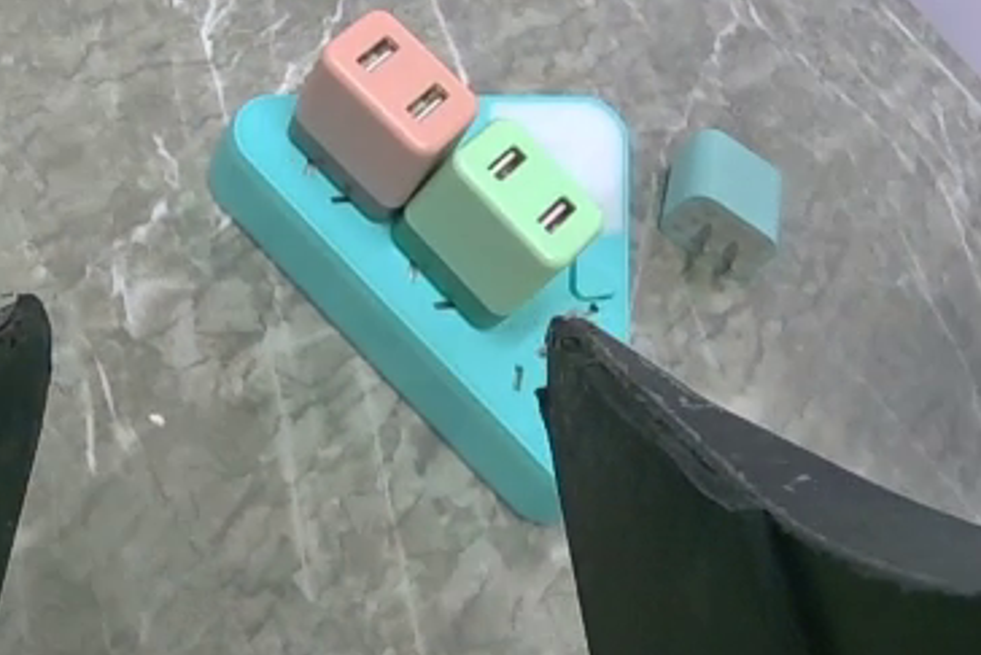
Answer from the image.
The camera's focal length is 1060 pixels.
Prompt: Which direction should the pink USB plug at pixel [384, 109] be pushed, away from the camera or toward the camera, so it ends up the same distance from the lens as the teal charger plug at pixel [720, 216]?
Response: Away from the camera

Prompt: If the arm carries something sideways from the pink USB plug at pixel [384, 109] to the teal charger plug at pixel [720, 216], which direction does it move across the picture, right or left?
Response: Right

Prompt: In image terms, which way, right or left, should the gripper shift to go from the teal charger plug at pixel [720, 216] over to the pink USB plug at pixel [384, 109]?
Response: Left

